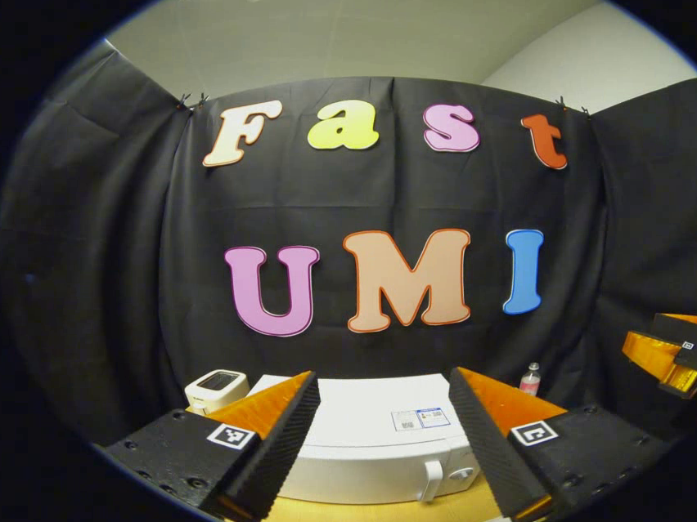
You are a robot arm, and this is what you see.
Input: the depth at the surface at (492, 435)? A rough figure will do. Use a full sentence.
Output: Measured from the camera, the surface at (492, 435) is 62 millimetres away.
Input: What's the camera's distance to the white microwave oven located at (369, 439)? A rough figure will do. Use a full sentence.
Output: Relative to the camera, the white microwave oven located at (369, 439) sits at a depth of 290 millimetres.
Input: Okay, the surface at (298, 82) versus the small bottle located at (530, 379): which one's closer to the camera? Use a full sentence.
Output: Measured from the camera, the closer of the surface at (298, 82) and the small bottle located at (530, 379) is the small bottle located at (530, 379).
